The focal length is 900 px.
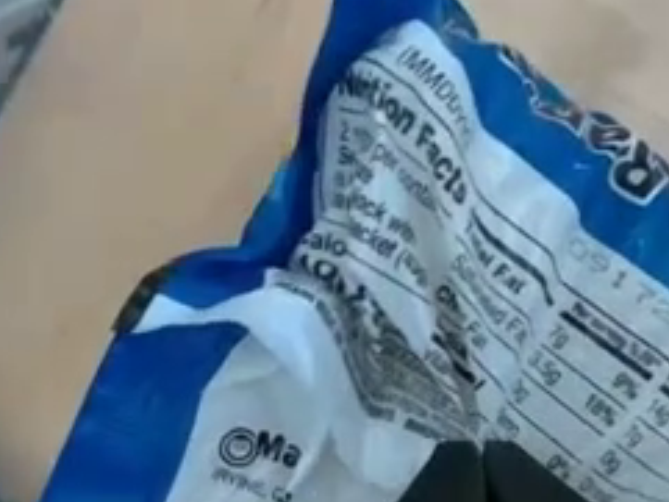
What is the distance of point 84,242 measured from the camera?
20.9 cm

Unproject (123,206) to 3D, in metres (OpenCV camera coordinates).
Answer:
(-0.046, -0.009, 0.205)

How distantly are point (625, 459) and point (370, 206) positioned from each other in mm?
57

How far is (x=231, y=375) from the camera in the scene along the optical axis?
112 millimetres

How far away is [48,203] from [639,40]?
0.435 ft

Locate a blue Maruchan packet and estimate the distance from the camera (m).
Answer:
(628, 414), 0.134 m

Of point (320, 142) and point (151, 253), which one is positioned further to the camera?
point (151, 253)

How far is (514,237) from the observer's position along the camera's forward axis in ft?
0.426

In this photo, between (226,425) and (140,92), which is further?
(140,92)

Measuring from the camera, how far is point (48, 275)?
212 millimetres

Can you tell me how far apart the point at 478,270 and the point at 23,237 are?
125 millimetres

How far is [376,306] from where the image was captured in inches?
4.62

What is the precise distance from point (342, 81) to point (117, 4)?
0.100 m

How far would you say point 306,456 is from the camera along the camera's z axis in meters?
0.111

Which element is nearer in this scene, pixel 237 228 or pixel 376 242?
pixel 376 242

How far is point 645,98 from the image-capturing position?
171 mm

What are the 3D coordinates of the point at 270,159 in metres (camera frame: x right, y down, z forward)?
(-0.013, -0.019, 0.194)

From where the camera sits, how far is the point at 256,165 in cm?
19.5
